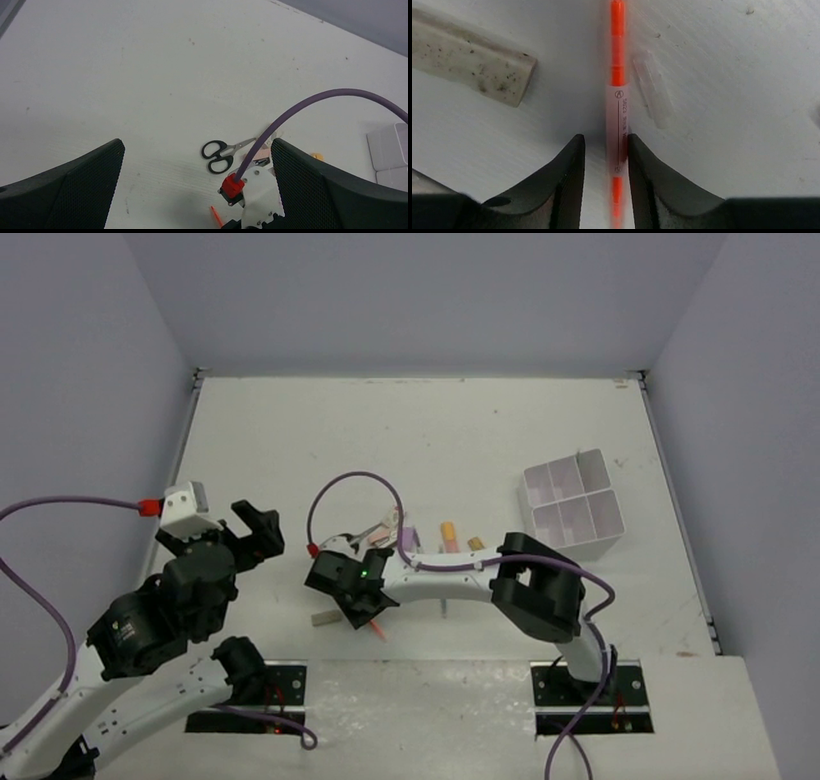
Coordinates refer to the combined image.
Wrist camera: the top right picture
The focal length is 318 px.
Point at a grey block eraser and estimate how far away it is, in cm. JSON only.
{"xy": [462, 57], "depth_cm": 12.2}
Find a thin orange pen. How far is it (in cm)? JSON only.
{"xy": [617, 34], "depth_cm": 12.5}
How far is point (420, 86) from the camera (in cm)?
14.0
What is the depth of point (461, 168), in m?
0.162
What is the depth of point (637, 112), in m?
0.143
